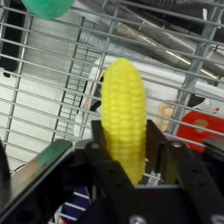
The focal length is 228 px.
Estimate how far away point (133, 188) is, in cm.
8.4
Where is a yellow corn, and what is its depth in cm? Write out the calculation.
Location: (123, 93)
Edge pixels: (101, 121), (146, 121)
Size in pixels = 146 - 101 = 45 px
True size: about 3.0 cm
Distance from the camera = focal length * true size / size in pixels = 228 * 3.0 / 45 = 15.2 cm
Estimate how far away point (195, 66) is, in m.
0.271
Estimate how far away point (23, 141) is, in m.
1.125
